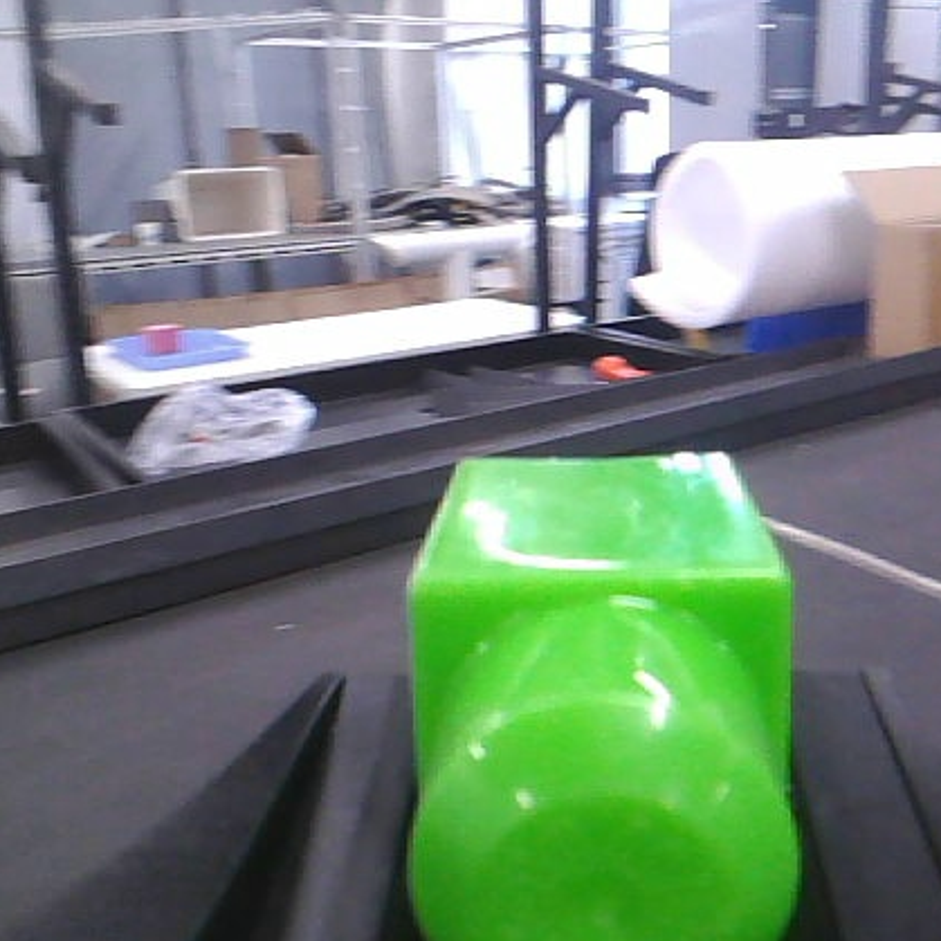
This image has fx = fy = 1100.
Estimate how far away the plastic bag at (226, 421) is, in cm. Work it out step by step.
Physical size: about 26.7 cm
Opposite edges: (133, 436), (312, 408)
Apparent size = sqrt((312 - 133)^2 + (436 - 408)^2) = 181 px
Depth = focal length * physical size / apparent size = 1100 * 26.7 / 181 = 162.3 cm
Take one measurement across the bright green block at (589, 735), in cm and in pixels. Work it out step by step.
Physical size: about 3.5 cm
Opposite edges: (416, 735), (789, 735)
Apparent size = 789 - 416 = 373 px
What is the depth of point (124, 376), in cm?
220.5
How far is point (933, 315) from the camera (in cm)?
184.2
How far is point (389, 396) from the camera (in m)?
2.037
